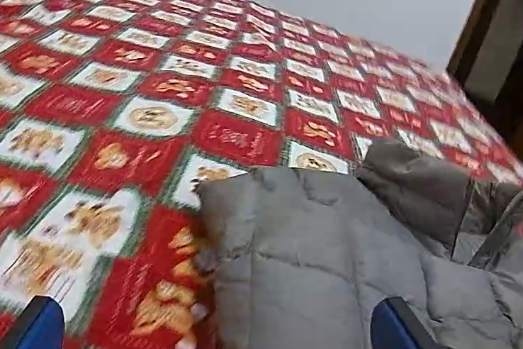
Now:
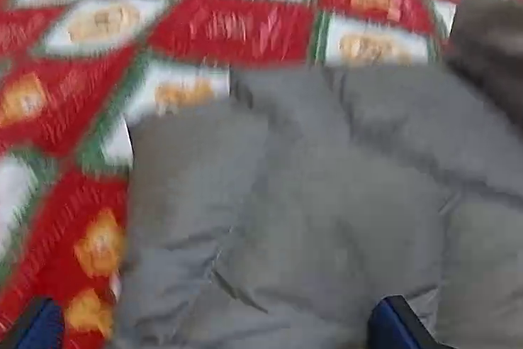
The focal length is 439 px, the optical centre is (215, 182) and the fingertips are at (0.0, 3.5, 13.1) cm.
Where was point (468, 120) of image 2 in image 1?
[369, 205]
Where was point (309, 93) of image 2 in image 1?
[286, 179]
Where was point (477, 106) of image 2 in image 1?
[374, 199]
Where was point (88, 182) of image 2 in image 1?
[169, 211]
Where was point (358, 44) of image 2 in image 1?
[307, 160]
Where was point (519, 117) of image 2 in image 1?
[396, 208]
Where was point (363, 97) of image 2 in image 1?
[315, 186]
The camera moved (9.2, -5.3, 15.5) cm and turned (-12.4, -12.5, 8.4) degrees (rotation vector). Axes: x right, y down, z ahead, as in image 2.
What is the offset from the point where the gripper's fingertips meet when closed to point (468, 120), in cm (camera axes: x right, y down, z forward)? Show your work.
In image 1: (369, 205)
Lens distortion: too large to triangulate
Estimated depth ≈ 18.0 cm
Right of the camera ≈ 11.9 cm
Down from the camera ≈ -2.9 cm
From the fingertips = (right, down, depth) − fingertips = (11.9, -2.9, 18.0) − (0.0, 3.5, 13.1) = (11.9, -6.4, 4.9) cm
If I closed now, would that point be between the fingertips? no
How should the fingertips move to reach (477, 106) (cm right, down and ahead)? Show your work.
In image 1: (374, 199)
Lens distortion: too large to triangulate
Estimated depth ≈ 19.1 cm
Right of the camera ≈ 13.3 cm
Down from the camera ≈ -3.9 cm
From the fingertips = (right, down, depth) − fingertips = (13.3, -3.9, 19.1) − (0.0, 3.5, 13.1) = (13.3, -7.4, 6.0) cm
If I closed now, would that point be between the fingertips? no
